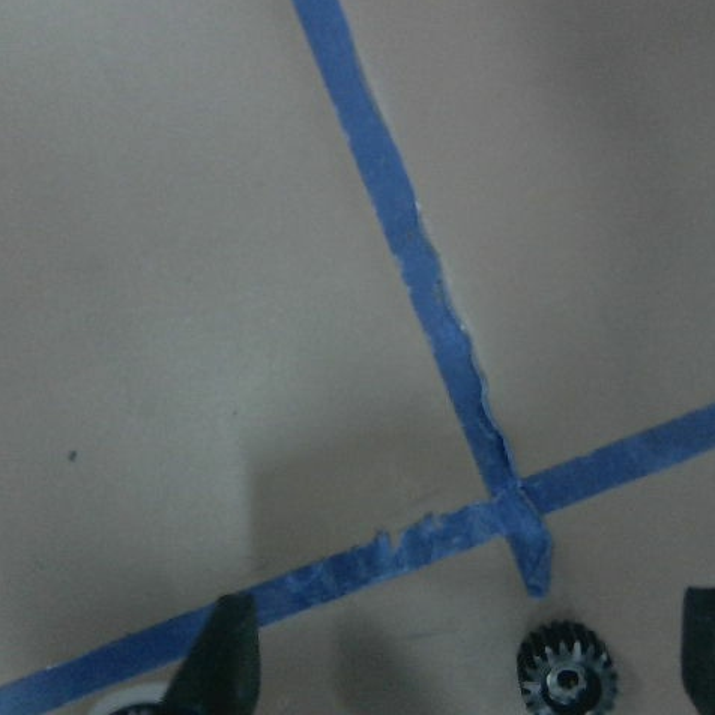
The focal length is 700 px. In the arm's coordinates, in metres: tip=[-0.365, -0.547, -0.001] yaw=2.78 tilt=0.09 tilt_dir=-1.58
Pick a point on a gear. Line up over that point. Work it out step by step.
Gear: at (565, 669)
Going straight down, the gripper lands at: (464, 596)
Gap right in the picture ≈ 0.023 m
Gap up in the picture ≈ -0.015 m
Picture right, in the arm's axes = (cos(yaw), sin(yaw)) = (cos(2.78), sin(2.78)) = (-0.935, 0.354)
Picture up, in the arm's axes = (-sin(yaw), cos(yaw)) = (-0.354, -0.935)
Move = gap right * picture right + gap up * picture up = 0.023 * (-0.935, 0.354) + (-0.015) * (-0.354, -0.935) = (-0.016, 0.022) m
Goal = tip + move = (-0.365, -0.547) + (-0.016, 0.022) = (-0.381, -0.525) m
Distance to move = sqrt((-0.016)^2 + 0.022^2) = 0.027 m
Lined up before moving (within 0.02 m)? 0.027 >= 0.02, so no
